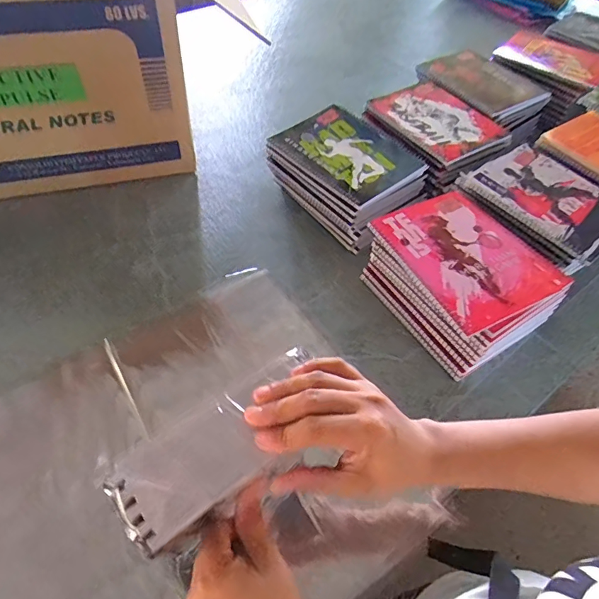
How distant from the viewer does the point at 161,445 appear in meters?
0.29

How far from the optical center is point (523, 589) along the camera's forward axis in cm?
39.2

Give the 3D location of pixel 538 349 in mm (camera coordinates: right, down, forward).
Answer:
(321, 67, 596)

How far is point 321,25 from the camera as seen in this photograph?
1.14 metres

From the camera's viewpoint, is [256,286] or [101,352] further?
[256,286]

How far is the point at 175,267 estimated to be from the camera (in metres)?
0.64

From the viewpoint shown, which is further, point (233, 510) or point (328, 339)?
point (328, 339)

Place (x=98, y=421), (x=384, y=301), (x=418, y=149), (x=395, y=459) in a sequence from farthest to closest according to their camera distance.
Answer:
(x=418, y=149) → (x=384, y=301) → (x=98, y=421) → (x=395, y=459)

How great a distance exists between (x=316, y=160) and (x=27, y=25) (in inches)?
15.85

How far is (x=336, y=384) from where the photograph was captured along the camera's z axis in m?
0.30

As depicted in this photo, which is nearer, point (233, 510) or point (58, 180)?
point (233, 510)

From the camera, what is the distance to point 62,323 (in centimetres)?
57.3

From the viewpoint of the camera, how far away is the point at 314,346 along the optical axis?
570 millimetres

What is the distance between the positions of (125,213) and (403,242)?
435 millimetres

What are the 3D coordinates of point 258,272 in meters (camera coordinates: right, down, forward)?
(-0.059, -0.038, 0.637)

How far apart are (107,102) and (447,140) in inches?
20.26

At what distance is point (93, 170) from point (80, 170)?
1.9 centimetres

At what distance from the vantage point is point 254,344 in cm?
57.3

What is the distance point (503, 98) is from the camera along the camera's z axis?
2.876ft

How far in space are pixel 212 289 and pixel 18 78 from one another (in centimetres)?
37.9

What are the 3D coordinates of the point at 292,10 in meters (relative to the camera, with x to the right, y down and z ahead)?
(-0.019, -0.749, 1.148)

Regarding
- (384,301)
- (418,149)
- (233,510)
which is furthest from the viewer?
(418,149)

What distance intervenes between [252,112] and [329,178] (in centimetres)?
38.7
